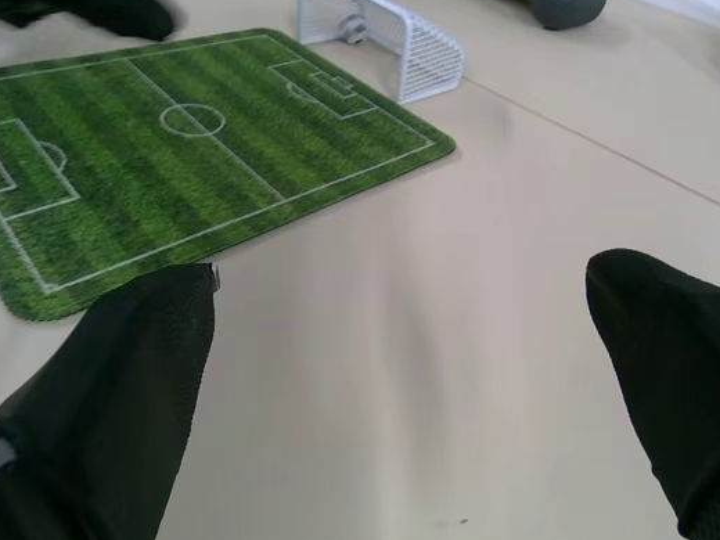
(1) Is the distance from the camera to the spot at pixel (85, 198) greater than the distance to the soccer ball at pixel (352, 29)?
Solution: Nope.
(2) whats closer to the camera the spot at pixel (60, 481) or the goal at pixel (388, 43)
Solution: Closer: the spot at pixel (60, 481)
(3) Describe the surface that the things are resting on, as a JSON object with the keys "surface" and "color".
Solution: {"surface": "smooth tabletop", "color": "light beige"}
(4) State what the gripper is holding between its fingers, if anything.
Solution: nothing
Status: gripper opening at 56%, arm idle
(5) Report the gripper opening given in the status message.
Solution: 56%
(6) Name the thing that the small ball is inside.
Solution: the white toy goal
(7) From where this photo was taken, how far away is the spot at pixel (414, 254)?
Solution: 24.0 centimeters or so.
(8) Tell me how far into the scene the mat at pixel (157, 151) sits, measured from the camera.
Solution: Close to 26.7 centimeters.
